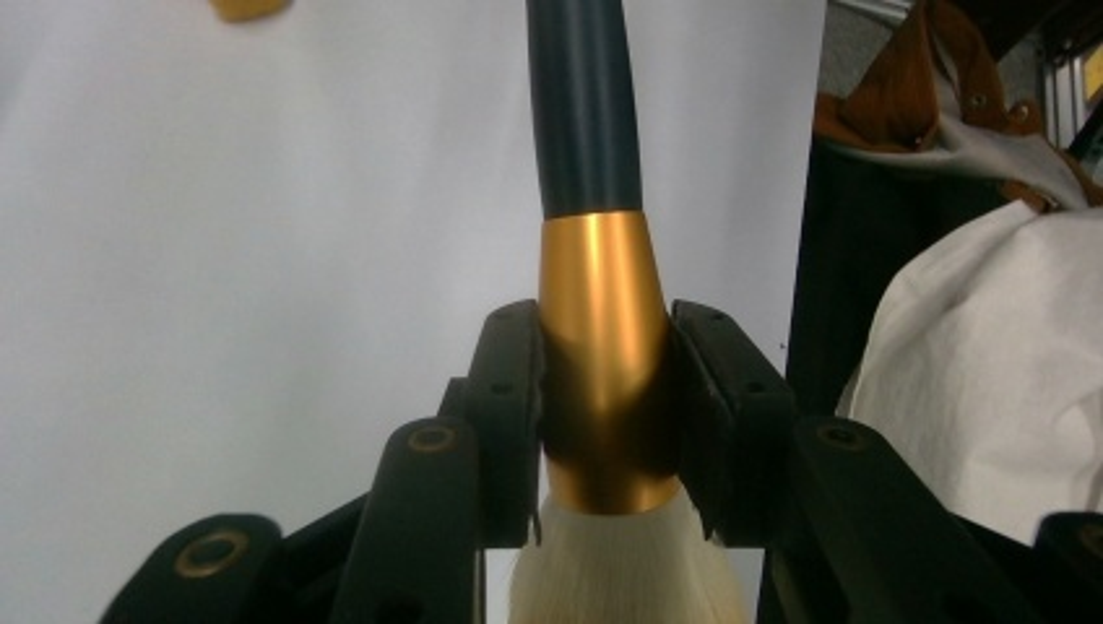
Prompt: Zoomed in at the top of this image and scrolling down, which of the makeup brush near x=623, y=565 or the gold ferrule near x=610, y=435 comes into view first?
A: the gold ferrule
B: the makeup brush
Response: A

Prompt: Which has less clearance from the photo's bottom edge, the makeup brush near x=623, y=565 or the gold ferrule near x=610, y=435?
A: the gold ferrule
B: the makeup brush
Response: B

